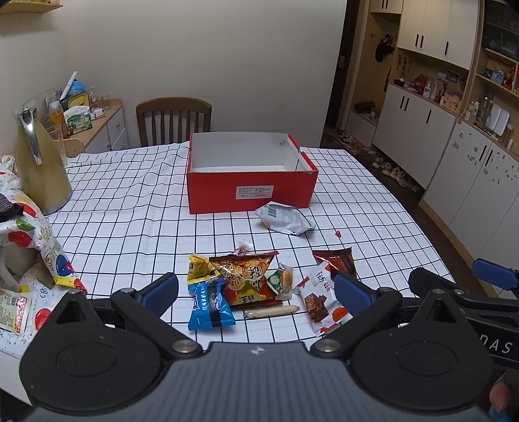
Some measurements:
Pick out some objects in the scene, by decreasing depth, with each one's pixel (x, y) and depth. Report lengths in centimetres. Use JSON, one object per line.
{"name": "wooden chair", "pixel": [179, 109], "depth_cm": 120.8}
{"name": "wooden chair", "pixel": [74, 147], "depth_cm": 67.0}
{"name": "white snack bag", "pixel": [281, 218], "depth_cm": 50.7}
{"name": "red cardboard box", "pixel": [277, 172], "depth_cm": 48.7}
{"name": "red snack bag", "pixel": [337, 261], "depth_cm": 38.7}
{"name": "yellow snack packet", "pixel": [200, 269], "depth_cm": 38.6}
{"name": "green snack packet", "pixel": [280, 282], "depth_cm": 37.2}
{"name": "white snack bag", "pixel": [316, 290], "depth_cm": 35.9}
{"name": "red snack bag", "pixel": [247, 282], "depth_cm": 33.7}
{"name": "blue snack bag", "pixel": [210, 310], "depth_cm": 32.3}

